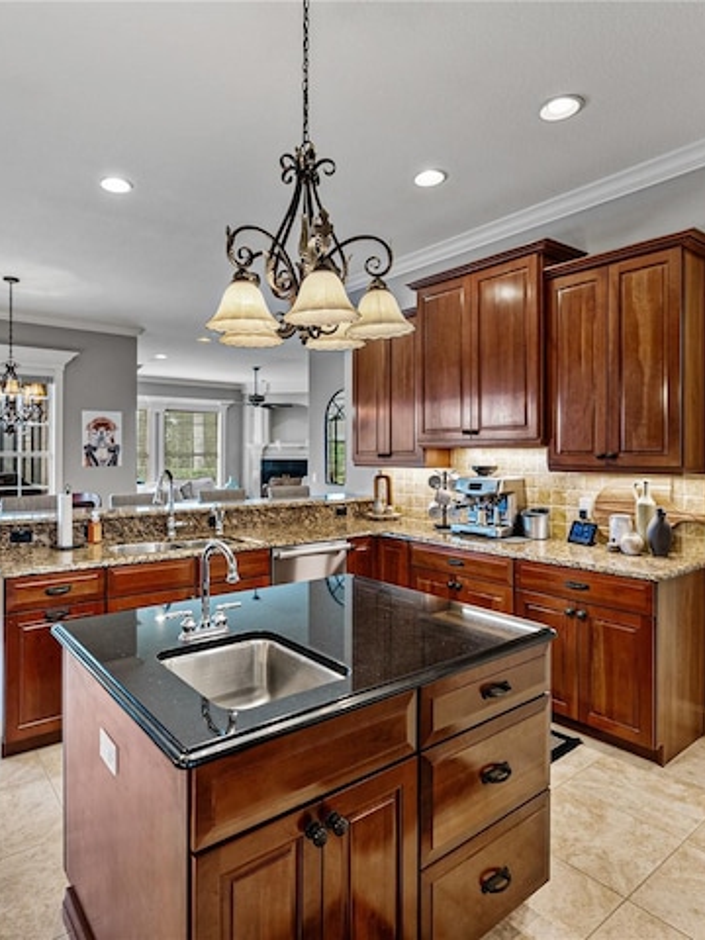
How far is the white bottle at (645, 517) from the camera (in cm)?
313.1
